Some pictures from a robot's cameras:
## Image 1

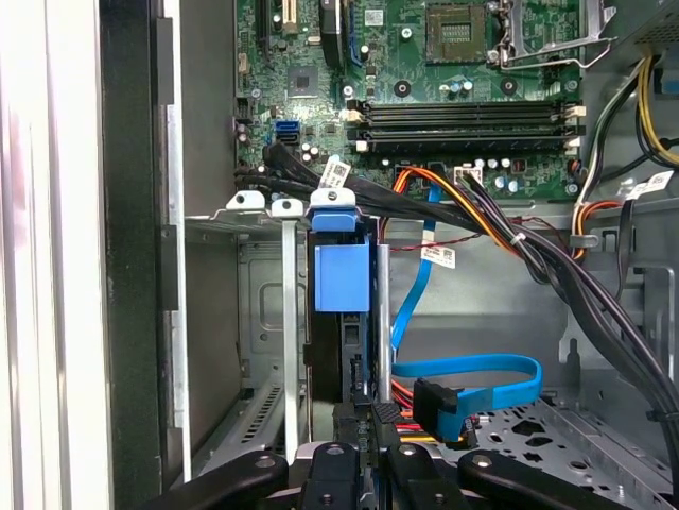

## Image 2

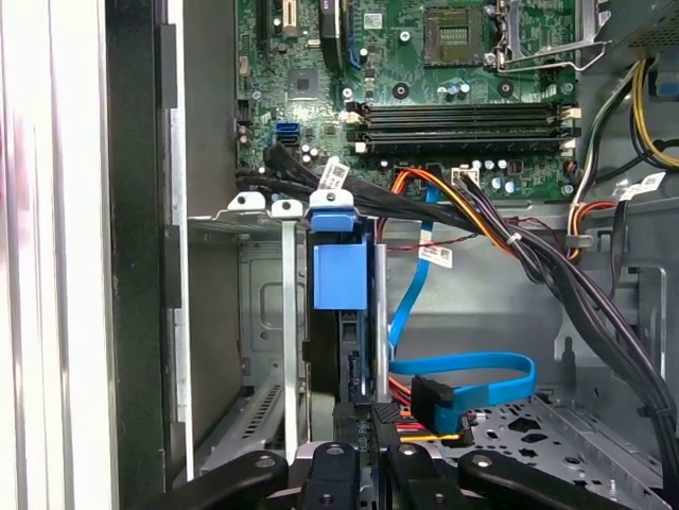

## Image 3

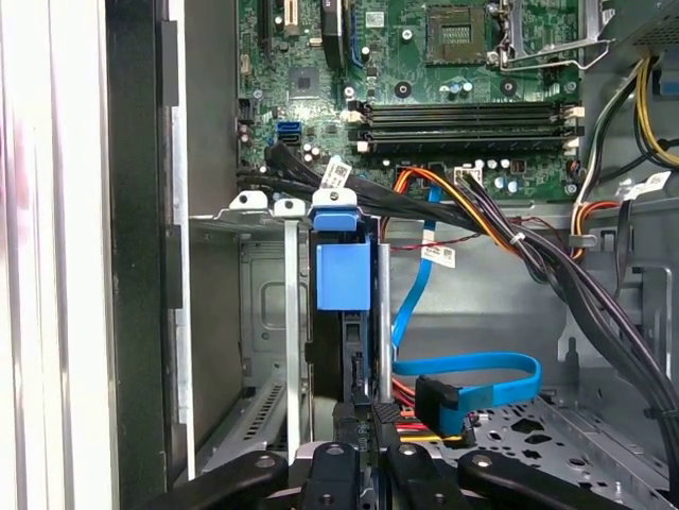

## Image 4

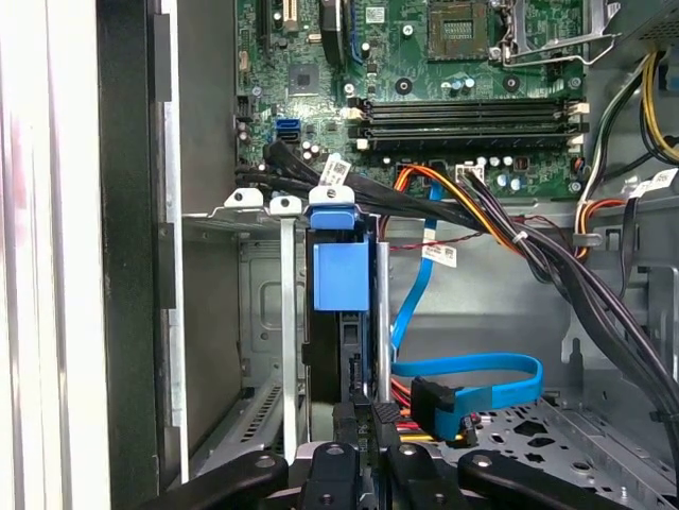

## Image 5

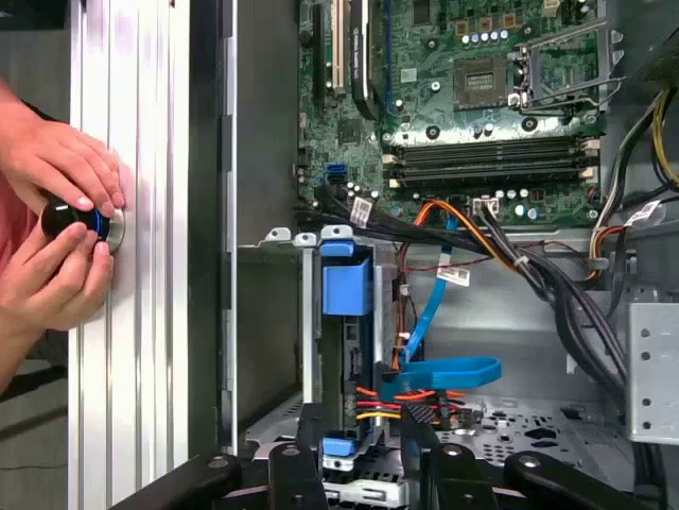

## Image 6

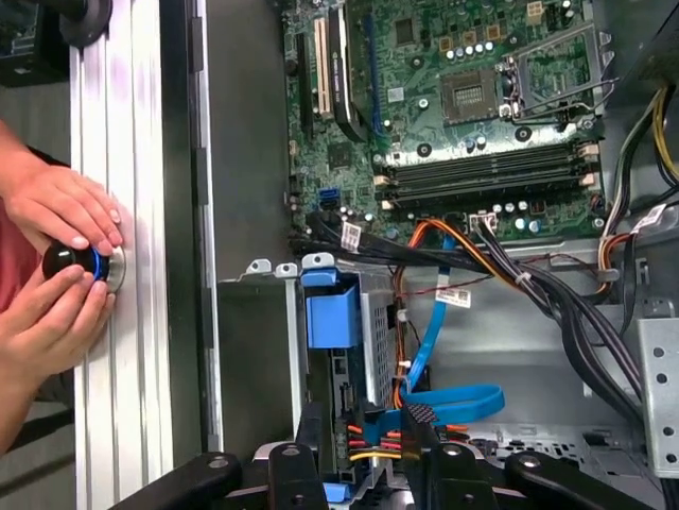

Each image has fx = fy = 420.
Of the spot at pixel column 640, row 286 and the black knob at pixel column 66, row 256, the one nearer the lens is the spot at pixel column 640, row 286.
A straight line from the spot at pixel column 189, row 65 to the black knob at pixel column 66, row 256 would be 11.2 inches long.
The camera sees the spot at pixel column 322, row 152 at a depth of 14.6 inches.
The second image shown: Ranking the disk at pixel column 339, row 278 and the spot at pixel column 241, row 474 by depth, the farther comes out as the disk at pixel column 339, row 278.
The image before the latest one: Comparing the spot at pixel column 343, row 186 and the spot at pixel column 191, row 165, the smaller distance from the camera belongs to the spot at pixel column 191, row 165.
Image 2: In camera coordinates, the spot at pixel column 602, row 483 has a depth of 8.0 inches.
